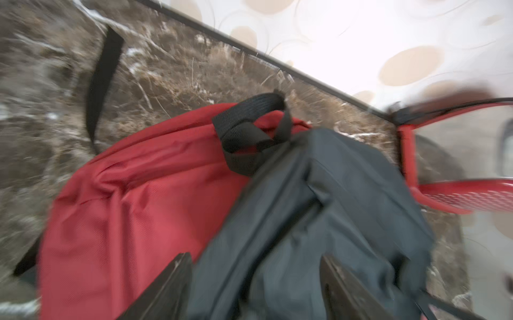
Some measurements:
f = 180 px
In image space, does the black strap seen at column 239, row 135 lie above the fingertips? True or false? True.
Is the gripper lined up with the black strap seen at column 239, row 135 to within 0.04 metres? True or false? true
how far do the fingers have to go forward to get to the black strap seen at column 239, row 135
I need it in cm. Roughly 13.3 centimetres ahead of the tips.
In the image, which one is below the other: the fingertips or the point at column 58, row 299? In the image, the point at column 58, row 299 is below the fingertips.
